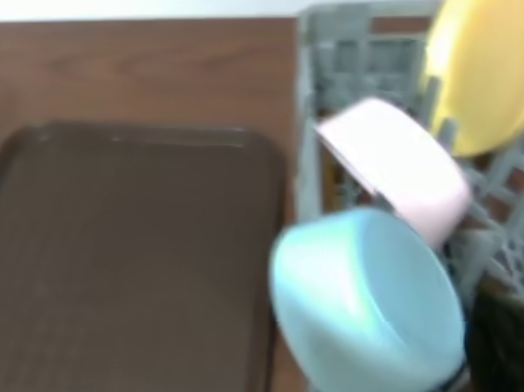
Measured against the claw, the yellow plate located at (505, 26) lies right.
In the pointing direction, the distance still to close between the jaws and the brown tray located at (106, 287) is 27.5cm.
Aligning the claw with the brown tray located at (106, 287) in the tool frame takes 8.1cm left and 21.8cm down.
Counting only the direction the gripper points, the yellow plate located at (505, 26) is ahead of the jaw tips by 35.3cm.
